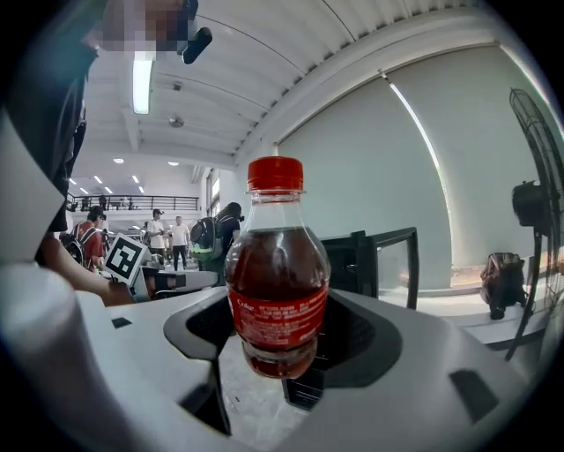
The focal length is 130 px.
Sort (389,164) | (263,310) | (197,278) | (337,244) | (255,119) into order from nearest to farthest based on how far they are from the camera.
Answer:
1. (263,310)
2. (197,278)
3. (337,244)
4. (389,164)
5. (255,119)

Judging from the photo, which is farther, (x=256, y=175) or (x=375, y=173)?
(x=375, y=173)

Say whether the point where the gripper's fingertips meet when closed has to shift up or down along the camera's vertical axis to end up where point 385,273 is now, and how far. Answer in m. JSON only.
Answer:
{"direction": "down", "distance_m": 0.102}

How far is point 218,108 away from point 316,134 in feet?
4.614

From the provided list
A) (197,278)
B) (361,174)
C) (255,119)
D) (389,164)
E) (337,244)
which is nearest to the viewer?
(197,278)

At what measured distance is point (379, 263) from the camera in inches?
12.45

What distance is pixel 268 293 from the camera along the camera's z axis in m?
0.070

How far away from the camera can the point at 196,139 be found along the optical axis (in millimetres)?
1884

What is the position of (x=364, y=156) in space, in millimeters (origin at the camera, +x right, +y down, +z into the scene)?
(778, -633, 1066)

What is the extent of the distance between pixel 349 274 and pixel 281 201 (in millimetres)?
441

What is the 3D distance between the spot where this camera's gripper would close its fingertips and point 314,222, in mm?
1493

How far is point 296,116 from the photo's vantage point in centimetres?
148.5

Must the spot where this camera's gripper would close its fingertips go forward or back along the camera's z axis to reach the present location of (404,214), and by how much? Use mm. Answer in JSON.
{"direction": "forward", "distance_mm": 757}

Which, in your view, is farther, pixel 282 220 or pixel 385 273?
pixel 385 273

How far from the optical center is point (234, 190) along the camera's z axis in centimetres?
274.0

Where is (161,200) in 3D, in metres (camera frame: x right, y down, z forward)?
(-5.338, -1.012, 4.687)

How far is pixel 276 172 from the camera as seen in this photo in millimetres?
77

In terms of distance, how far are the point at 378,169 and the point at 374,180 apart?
0.366 feet

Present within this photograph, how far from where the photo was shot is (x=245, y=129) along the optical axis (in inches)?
76.53

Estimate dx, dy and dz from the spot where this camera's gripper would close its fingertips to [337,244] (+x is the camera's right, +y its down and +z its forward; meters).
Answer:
(0.180, 0.013, 0.284)

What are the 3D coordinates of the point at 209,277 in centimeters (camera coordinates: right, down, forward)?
(-13.8, 10.3, 22.5)

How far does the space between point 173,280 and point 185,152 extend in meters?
2.805

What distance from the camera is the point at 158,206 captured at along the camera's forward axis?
457.5cm

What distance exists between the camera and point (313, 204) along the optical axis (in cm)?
154.2

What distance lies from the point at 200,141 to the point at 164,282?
108.06 inches

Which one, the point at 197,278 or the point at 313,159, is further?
the point at 313,159

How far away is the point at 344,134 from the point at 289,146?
2.746ft
